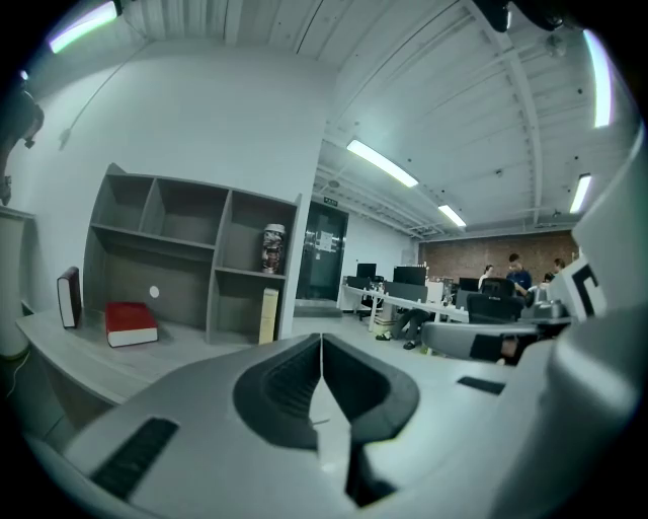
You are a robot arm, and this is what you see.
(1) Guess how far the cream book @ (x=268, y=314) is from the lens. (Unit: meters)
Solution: 0.47
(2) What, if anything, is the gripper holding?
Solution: The gripper does not appear to be holding anything.
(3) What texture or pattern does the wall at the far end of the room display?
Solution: The far wall displays a brown brick pattern.
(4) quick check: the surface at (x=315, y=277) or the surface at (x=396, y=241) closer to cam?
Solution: surface at (x=315, y=277)
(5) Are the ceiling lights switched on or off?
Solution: The ceiling lights are switched on.
